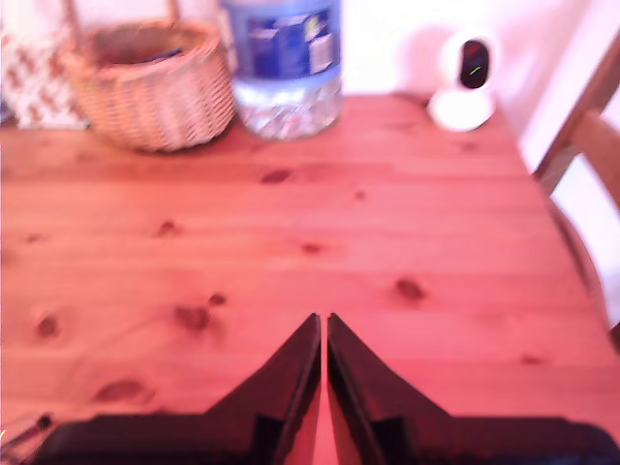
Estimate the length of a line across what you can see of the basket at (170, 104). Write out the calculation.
Actual size: about 19.4 cm
Opposite edges: (68, 75), (229, 75)
Apparent size = 229 - 68 = 161 px
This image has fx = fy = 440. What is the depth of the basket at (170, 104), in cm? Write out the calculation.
Depth = focal length * actual size / apparent size = 440 * 19.4 / 161 = 53.0 cm
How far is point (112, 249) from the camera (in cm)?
46.4
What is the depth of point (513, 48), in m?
0.62
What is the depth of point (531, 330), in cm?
36.8
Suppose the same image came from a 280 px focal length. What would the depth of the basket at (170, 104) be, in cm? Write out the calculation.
Depth = focal length * actual size / apparent size = 280 * 19.4 / 161 = 33.7 cm
